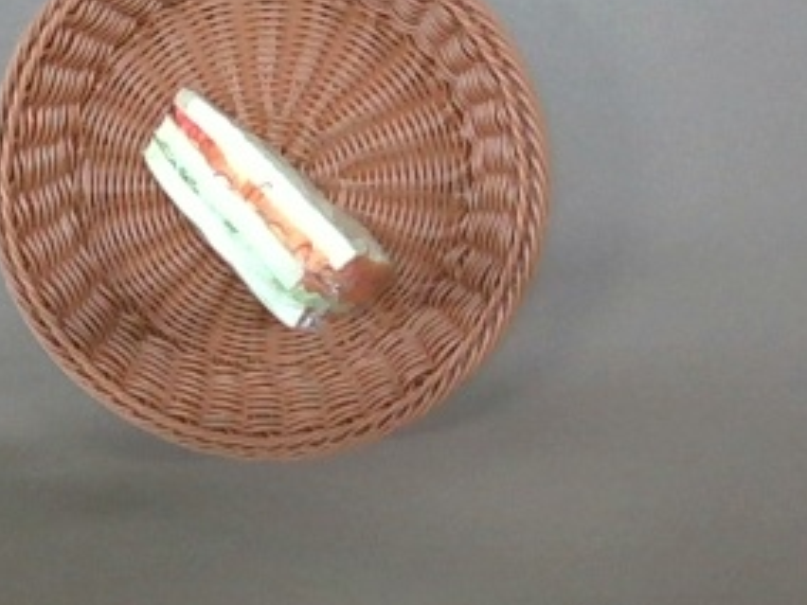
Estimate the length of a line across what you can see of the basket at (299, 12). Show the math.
True span ~ 28.9 cm
Edges: (34, 21), (502, 333)
Span in pixels = sqrt((502 - 34)**2 + (333 - 21)**2) = 562 px
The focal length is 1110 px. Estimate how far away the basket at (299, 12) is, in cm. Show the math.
Distance = focal length * true span / span in pixels = 1110 * 28.9 / 562 = 57.1 cm
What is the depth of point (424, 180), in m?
0.613
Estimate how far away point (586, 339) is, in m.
0.649
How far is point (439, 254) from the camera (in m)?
0.619
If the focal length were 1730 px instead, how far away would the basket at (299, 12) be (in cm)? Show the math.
Distance = focal length * true span / span in pixels = 1730 * 28.9 / 562 = 89.0 cm
